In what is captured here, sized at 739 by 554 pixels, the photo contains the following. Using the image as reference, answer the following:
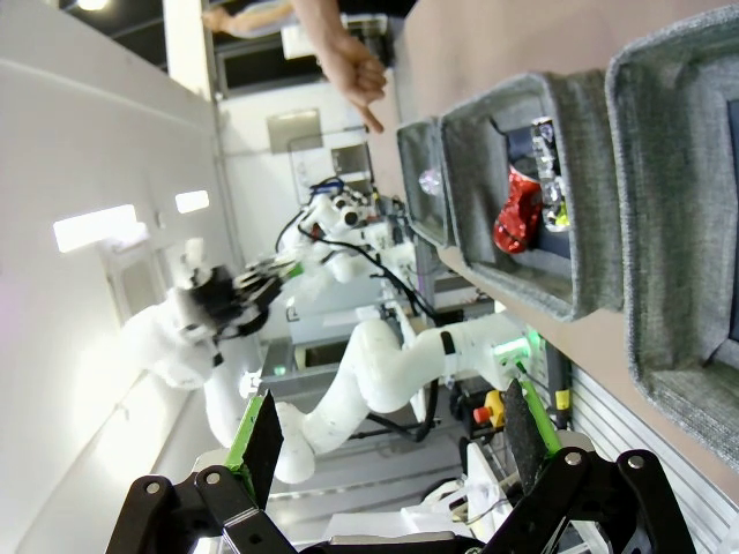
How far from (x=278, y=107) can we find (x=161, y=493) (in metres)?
5.741

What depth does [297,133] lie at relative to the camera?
5212 mm

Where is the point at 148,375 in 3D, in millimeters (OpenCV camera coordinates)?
(-1475, 597, 2539)

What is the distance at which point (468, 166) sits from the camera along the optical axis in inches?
22.35

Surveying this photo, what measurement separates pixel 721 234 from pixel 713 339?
0.245 ft

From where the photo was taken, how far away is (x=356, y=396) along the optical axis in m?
0.891

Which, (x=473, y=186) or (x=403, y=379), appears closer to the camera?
(x=473, y=186)

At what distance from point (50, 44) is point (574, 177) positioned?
2803mm

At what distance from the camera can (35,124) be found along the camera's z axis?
1.625m

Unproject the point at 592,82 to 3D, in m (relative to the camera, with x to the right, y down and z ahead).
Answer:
(0.184, -0.167, 0.283)

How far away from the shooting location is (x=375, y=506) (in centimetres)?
336.6

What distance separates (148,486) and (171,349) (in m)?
0.624

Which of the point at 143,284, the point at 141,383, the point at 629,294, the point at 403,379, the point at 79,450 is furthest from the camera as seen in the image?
the point at 143,284

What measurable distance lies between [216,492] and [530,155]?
499 millimetres

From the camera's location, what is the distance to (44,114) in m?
1.706

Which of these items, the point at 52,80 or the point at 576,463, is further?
the point at 52,80

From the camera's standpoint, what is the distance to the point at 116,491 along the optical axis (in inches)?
71.48

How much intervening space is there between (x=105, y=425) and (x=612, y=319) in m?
2.395

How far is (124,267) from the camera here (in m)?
2.506

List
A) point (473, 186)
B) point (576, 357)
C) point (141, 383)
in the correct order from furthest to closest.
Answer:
point (141, 383) > point (473, 186) > point (576, 357)

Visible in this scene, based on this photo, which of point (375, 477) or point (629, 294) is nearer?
point (629, 294)

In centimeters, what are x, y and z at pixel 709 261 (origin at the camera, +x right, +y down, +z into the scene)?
(23.6, -1.8, 22.3)

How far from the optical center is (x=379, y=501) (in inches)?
134.19
